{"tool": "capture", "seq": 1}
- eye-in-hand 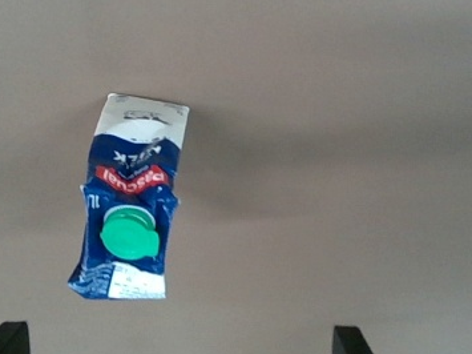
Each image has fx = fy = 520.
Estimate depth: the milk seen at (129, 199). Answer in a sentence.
The camera is separated from the milk seen at (129, 199) by 0.316m.
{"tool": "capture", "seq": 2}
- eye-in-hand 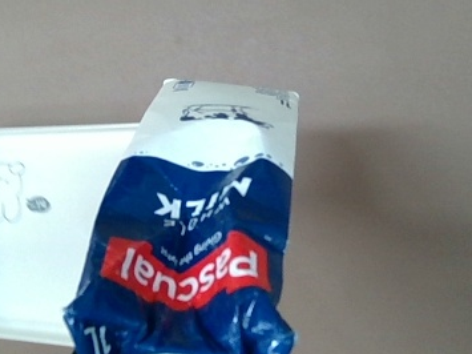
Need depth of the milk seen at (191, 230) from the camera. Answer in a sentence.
The camera is separated from the milk seen at (191, 230) by 0.153m.
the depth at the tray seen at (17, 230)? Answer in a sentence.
The distance from the camera to the tray seen at (17, 230) is 0.538m.
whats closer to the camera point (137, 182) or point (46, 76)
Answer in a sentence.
Out of point (137, 182) and point (46, 76), closest to the camera is point (137, 182).
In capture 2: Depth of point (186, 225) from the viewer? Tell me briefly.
The depth at point (186, 225) is 0.155m.
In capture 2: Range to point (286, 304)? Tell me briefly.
From the lens, point (286, 304) is about 0.468m away.
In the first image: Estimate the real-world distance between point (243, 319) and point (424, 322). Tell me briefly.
The estimated distance from point (424, 322) to point (243, 319) is 0.208m.
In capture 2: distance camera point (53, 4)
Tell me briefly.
The picture puts point (53, 4) at a depth of 0.497m.
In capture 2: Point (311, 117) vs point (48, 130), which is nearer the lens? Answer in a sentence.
Looking at point (311, 117) and point (48, 130), the camera sits closer to point (311, 117).
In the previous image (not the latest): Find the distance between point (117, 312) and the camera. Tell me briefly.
Point (117, 312) appears at a camera distance of 0.576m.
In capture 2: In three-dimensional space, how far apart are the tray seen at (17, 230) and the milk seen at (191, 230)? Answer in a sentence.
The distance separating the tray seen at (17, 230) and the milk seen at (191, 230) is roughly 0.444m.
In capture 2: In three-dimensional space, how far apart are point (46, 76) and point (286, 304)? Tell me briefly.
The 3D distance between point (46, 76) and point (286, 304) comes to 0.322m.
